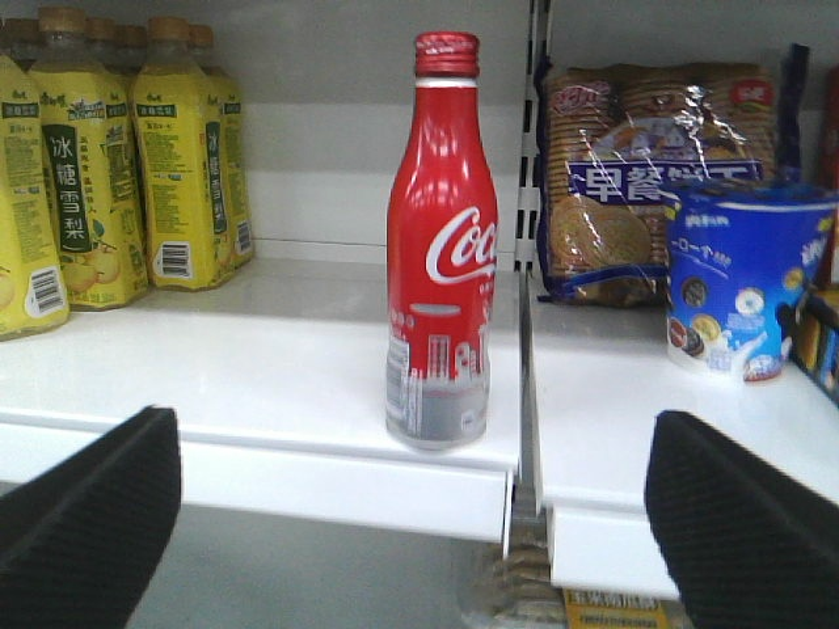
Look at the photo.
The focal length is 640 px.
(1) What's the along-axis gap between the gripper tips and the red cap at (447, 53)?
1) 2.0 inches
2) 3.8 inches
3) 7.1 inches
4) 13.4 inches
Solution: 3
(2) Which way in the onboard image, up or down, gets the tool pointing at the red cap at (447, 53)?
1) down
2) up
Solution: 2
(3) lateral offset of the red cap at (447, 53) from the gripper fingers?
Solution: 0.5 inches to the right
